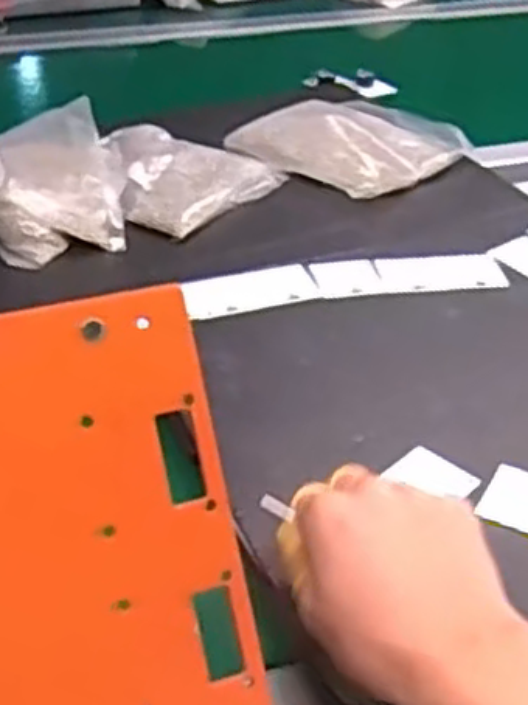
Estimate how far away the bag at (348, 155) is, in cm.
96.4
